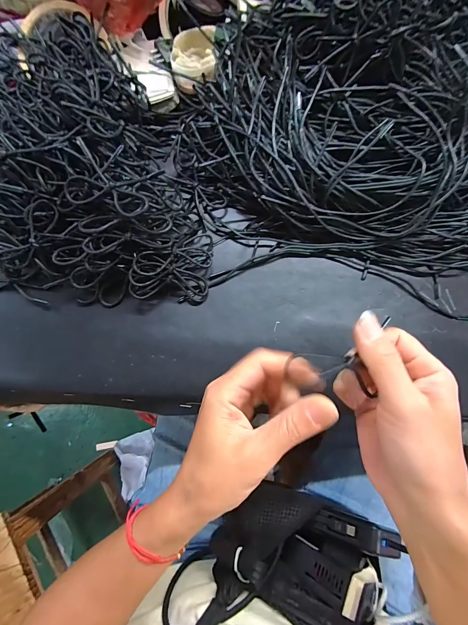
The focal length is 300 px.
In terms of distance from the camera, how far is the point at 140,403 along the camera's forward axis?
0.273 metres

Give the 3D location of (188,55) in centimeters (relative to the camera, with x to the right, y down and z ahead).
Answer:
(-4.7, -26.4, 30.8)

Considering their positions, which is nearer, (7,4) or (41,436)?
(7,4)

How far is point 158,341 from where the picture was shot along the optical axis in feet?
0.912

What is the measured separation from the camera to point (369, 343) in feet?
0.606

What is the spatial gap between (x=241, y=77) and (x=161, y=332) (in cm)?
26.0

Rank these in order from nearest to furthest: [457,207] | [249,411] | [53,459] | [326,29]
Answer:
[249,411]
[326,29]
[457,207]
[53,459]

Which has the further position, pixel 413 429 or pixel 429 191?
pixel 429 191

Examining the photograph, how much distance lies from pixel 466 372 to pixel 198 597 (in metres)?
0.329

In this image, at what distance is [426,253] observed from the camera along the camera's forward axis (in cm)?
29.8

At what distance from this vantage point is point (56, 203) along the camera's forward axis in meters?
0.253

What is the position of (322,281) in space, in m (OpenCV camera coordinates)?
(0.088, -0.031, 0.296)

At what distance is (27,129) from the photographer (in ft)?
0.787

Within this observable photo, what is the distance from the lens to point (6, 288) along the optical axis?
27.9 centimetres

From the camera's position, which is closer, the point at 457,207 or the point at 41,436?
the point at 457,207

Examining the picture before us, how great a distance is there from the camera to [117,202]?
0.754 ft

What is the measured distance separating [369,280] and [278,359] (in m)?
0.161

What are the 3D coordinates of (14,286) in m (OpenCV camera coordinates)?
(-0.205, -0.024, 0.279)

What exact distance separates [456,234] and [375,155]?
0.363ft

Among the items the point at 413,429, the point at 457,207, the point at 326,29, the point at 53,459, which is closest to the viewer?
the point at 413,429

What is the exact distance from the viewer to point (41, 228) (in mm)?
260

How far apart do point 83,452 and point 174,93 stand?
975 millimetres

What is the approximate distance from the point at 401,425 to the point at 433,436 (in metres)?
0.015
